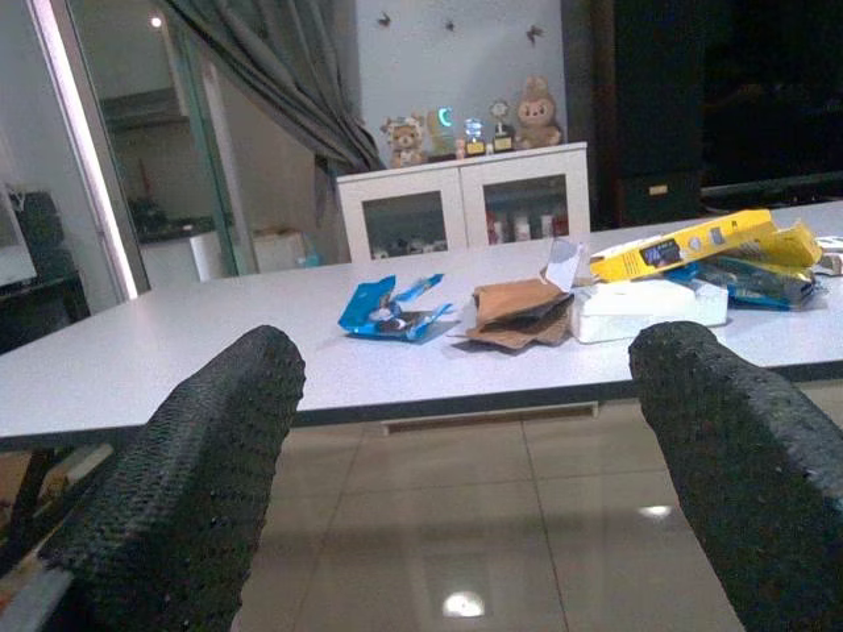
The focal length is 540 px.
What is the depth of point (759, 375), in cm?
7.2
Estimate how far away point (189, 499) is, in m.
0.06
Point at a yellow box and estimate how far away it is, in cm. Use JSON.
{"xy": [646, 257], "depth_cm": 57.6}
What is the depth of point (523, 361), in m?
0.49
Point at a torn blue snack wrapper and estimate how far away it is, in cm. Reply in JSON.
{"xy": [373, 315], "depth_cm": 64.4}
